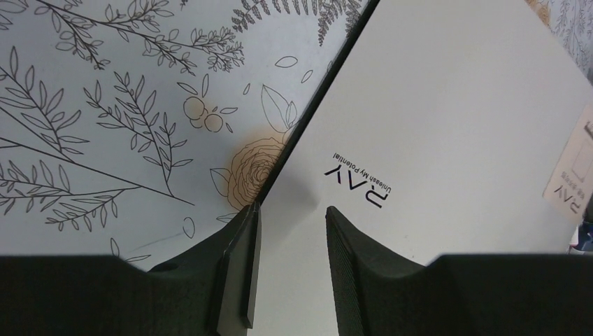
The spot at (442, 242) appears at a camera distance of 24.4 cm.
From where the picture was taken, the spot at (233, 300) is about 8.1 cm away.
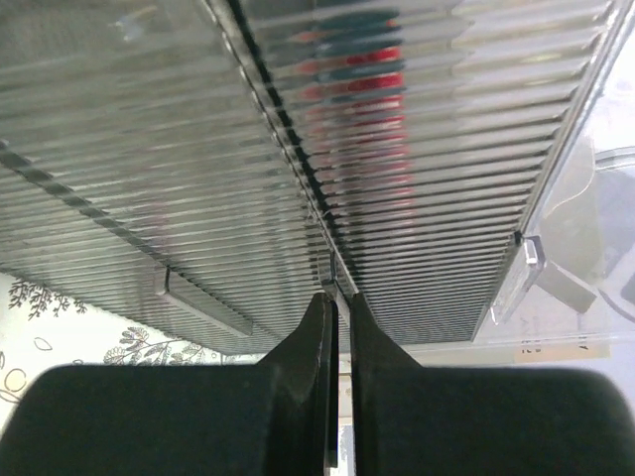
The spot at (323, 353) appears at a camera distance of 8.9 cm.
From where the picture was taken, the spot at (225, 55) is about 7.1 cm away.
